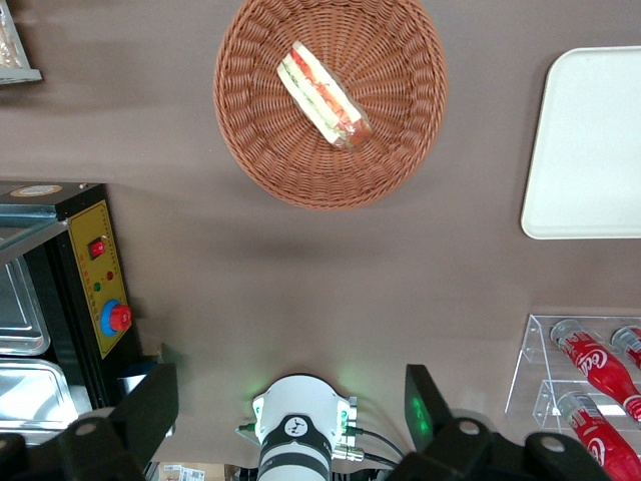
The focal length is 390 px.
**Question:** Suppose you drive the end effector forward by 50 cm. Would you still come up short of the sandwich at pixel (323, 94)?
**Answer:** no

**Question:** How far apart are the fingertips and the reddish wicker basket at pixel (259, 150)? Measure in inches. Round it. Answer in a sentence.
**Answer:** From the end effector fingertips to the reddish wicker basket at pixel (259, 150) it is 17 in.

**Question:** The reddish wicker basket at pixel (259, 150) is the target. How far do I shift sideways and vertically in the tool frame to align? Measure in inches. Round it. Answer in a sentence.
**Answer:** In the gripper's own frame, pointing the fingers straight at the reddish wicker basket at pixel (259, 150) calls for a shift of 3 in left and 5 in up.

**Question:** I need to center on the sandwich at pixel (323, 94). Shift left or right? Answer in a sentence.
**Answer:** The side of the gripper that the sandwich at pixel (323, 94) is on is the right.

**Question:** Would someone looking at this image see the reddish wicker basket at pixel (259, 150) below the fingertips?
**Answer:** No.

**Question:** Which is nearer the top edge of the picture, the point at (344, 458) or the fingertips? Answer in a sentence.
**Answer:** The fingertips are closer to the top edge than the point at (344, 458).

